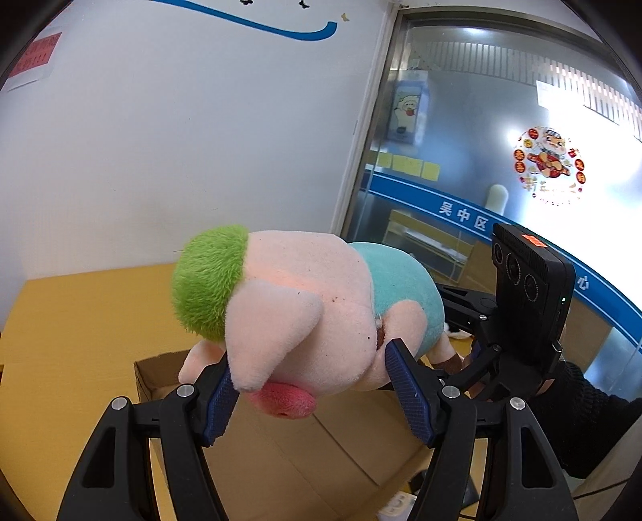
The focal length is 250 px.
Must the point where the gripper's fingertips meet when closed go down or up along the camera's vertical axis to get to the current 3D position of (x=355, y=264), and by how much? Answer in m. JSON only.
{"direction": "up", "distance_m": 0.040}

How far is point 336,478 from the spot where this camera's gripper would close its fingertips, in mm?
309

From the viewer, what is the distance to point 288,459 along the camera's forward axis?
0.965 ft

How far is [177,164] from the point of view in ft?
1.945

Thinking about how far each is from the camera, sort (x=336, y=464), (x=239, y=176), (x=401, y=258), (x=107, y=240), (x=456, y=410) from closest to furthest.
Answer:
(x=456, y=410) < (x=401, y=258) < (x=336, y=464) < (x=107, y=240) < (x=239, y=176)

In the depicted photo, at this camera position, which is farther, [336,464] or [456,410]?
[336,464]

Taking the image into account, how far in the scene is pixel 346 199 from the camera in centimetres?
113.3

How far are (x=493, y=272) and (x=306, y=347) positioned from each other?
932 mm

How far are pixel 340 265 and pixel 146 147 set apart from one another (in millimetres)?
723

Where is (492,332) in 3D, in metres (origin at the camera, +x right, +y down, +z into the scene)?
(0.115, 0.038, 0.129)

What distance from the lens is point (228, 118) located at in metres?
0.618

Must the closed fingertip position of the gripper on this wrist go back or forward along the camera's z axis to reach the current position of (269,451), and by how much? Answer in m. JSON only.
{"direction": "forward", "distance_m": 0.168}

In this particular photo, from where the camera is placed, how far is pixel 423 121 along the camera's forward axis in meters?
0.859

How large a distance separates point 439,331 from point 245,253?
0.433 ft

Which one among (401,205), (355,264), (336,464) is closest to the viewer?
(355,264)

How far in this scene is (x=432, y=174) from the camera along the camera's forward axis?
2.917 ft

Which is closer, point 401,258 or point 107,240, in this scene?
point 401,258

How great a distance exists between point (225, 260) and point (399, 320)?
92 millimetres

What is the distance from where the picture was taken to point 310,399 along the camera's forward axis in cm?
10.5

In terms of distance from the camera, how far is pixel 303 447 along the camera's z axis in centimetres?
32.1

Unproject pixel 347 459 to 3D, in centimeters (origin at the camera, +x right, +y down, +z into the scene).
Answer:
(4.7, 29.6, 31.3)

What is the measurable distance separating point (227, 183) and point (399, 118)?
2.752ft

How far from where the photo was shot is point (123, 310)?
471mm

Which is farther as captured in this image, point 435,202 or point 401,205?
point 401,205

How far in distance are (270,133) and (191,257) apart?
0.817 m

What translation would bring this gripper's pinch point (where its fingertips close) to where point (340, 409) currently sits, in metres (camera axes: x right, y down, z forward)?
(0.041, 0.215, 0.280)

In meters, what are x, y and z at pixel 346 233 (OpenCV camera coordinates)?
(0.145, -0.214, 1.217)
